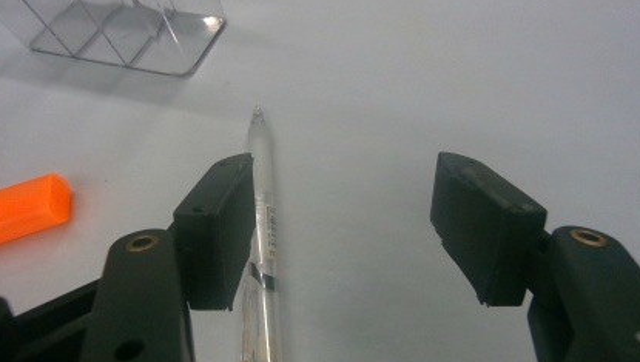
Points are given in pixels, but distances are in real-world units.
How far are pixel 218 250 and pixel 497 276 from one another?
62mm

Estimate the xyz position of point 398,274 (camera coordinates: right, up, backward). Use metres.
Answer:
(0.032, -0.038, -0.137)

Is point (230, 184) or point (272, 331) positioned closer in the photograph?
point (230, 184)

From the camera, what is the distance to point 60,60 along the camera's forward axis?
0.719 ft

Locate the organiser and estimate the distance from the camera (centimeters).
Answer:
[125, 31], 18.2 centimeters

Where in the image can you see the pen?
(261,196)

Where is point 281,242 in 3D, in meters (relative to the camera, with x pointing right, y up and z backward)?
(-0.017, -0.027, -0.147)

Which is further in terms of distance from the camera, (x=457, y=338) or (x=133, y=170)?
(x=133, y=170)

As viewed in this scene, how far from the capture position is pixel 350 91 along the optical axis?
0.189 metres

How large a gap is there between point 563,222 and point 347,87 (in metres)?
0.124

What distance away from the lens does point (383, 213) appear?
15.1 cm

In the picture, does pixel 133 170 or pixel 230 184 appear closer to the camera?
pixel 230 184

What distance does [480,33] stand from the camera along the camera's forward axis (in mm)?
208

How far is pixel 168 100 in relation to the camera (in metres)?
0.194

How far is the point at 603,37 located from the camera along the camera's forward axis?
0.200m

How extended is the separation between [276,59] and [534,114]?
0.486ft

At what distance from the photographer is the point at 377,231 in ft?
0.481

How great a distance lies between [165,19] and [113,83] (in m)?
0.063

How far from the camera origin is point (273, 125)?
18.0 centimetres
